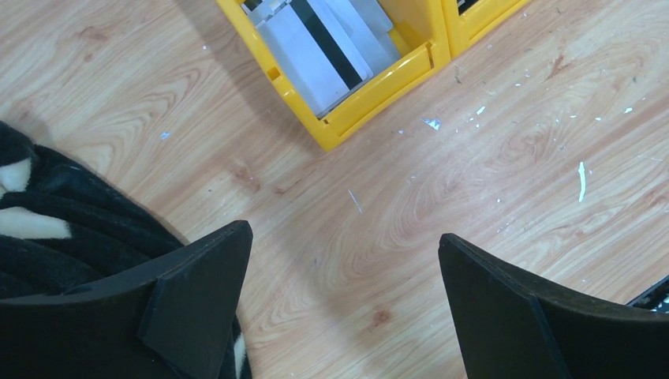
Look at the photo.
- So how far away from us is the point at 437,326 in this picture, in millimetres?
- 297 millimetres.
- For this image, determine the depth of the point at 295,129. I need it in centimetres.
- 29.2 centimetres.
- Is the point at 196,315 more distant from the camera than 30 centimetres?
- No.
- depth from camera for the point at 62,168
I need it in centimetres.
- 28.2 centimetres.
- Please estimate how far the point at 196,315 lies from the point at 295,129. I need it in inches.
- 8.2 inches.
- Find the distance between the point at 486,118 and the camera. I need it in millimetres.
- 288 millimetres.
